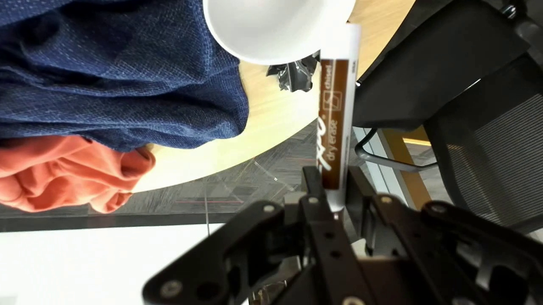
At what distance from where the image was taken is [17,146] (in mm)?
349

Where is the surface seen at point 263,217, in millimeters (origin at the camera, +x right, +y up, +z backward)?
(-4, -23, -114)

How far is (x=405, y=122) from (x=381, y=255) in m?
1.264

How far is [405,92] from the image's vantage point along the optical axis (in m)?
1.088

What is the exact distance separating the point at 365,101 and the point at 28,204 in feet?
3.143

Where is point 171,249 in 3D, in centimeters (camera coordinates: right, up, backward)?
(-114.8, -107.5, -348.3)

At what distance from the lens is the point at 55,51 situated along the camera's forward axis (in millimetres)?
262

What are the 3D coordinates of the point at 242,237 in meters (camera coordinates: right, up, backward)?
(-0.011, -0.028, -0.103)

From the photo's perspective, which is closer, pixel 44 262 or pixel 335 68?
pixel 335 68

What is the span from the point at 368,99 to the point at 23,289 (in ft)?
10.863

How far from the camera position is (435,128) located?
3.994 feet

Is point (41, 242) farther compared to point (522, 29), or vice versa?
point (41, 242)

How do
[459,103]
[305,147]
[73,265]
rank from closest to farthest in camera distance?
1. [459,103]
2. [305,147]
3. [73,265]

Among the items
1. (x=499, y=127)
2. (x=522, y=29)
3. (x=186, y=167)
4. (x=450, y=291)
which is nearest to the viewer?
(x=450, y=291)

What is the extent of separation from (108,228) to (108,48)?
11.600 feet

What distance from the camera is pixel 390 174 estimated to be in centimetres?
142.2

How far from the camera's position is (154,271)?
10.748ft

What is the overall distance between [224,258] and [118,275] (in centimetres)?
358.0

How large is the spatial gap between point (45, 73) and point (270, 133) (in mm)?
358

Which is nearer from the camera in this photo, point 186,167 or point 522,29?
point 186,167

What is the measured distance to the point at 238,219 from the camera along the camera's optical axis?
0.114 m

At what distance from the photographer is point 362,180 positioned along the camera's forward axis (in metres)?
0.149

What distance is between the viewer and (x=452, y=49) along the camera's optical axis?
36.73 inches
